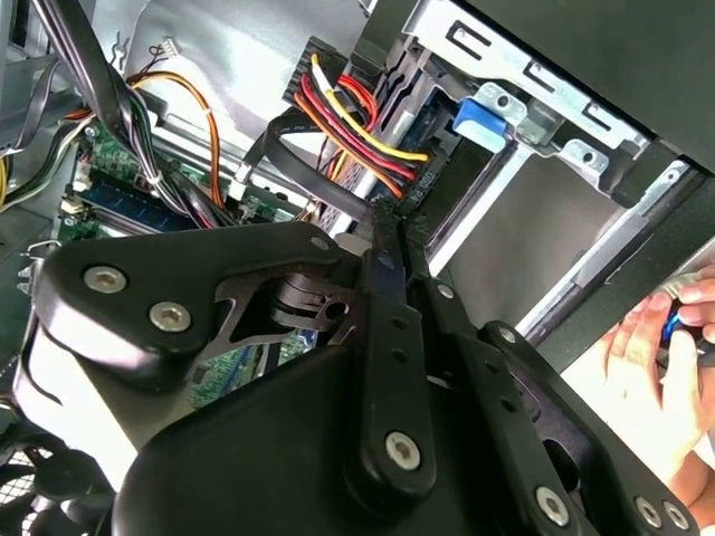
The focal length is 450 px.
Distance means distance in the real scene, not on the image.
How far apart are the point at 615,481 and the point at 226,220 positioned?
0.713 feet

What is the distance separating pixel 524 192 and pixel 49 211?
324mm

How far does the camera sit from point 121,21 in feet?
0.684

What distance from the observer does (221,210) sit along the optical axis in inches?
9.92

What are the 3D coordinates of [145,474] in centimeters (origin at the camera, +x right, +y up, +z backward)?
(-2.5, -2.5, -5.3)

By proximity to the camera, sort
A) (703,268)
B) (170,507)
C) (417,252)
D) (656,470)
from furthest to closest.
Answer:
1. (656,470)
2. (703,268)
3. (417,252)
4. (170,507)

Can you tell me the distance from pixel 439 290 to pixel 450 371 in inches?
1.24

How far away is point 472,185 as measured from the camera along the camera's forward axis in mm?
156

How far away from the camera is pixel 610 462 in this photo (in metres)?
0.086

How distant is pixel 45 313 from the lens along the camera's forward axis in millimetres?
66

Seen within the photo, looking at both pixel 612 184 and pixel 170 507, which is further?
pixel 612 184

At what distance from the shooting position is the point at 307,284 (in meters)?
0.108

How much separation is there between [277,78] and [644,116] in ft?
0.711

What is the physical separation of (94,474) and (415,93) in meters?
0.346

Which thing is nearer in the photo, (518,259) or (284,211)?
(518,259)

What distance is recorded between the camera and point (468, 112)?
0.451ft

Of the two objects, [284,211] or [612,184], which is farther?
[284,211]

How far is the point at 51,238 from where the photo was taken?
31.3 cm

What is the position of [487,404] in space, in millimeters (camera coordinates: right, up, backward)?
(24, -25, -80)

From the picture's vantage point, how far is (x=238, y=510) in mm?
53

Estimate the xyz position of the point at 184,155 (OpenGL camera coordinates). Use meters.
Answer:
(-0.116, 0.075, -0.299)

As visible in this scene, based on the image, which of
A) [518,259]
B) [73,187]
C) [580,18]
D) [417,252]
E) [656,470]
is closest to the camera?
[580,18]

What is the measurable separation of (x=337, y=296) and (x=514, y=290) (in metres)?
0.134
